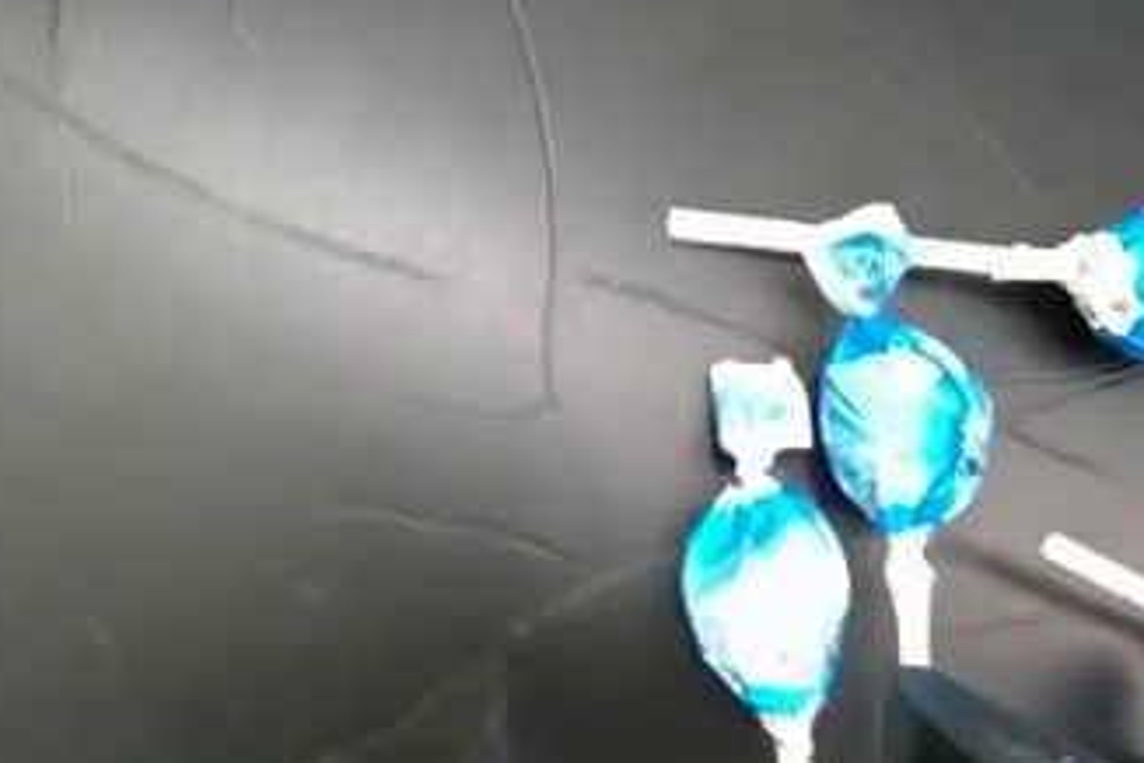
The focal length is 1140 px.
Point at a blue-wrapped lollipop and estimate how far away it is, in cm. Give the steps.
Location: (900, 390)
Endpoints: (830, 459), (988, 402)
Size in the image = √((988 − 830)² + (459 − 402)²) = 168 px
Actual size ≈ 2.0 cm
Distance from the camera = focal length × actual size / size in the image = 1140 × 2.0 / 168 = 13.6 cm
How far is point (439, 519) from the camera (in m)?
0.140
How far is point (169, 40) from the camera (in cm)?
13.7
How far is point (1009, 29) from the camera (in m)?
0.147
